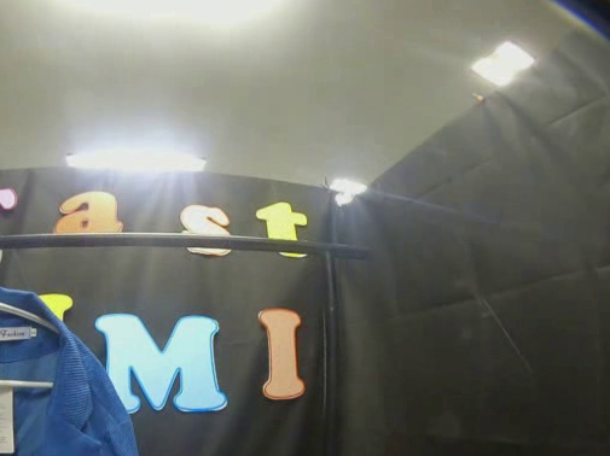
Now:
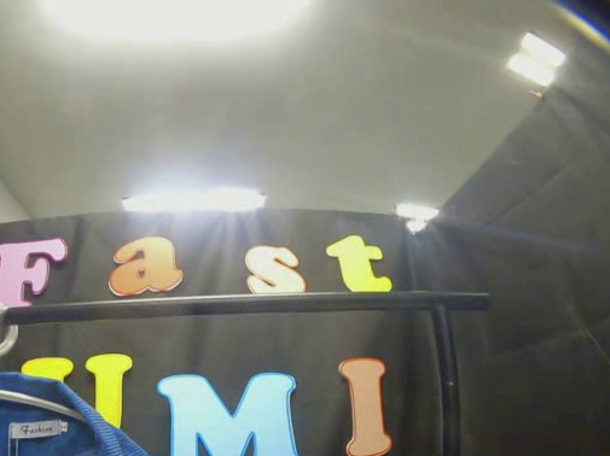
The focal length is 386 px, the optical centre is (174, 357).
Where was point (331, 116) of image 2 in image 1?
[282, 91]
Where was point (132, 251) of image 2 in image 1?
[77, 203]
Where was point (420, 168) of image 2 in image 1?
[360, 146]
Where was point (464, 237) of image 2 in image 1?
[385, 212]
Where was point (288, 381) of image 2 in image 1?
[212, 325]
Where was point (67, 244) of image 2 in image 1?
[16, 194]
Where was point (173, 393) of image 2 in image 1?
[109, 330]
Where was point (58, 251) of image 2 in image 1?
[8, 200]
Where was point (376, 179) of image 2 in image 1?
[317, 152]
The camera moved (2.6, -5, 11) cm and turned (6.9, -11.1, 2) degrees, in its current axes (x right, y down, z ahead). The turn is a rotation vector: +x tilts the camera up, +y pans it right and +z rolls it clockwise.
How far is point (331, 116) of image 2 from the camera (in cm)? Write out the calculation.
Same point in image 1: (282, 91)
Lens distortion: too large to triangulate
Depth by eye: about 186.6 cm
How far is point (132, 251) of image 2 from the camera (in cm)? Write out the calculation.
Same point in image 1: (77, 203)
Lens distortion: too large to triangulate
Depth by eye: about 119.3 cm
